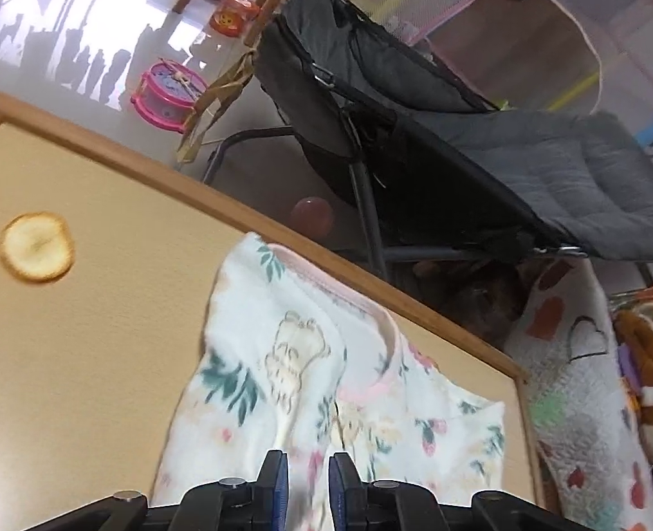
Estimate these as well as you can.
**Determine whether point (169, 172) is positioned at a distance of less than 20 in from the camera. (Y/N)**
Y.

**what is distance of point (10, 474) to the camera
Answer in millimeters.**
138

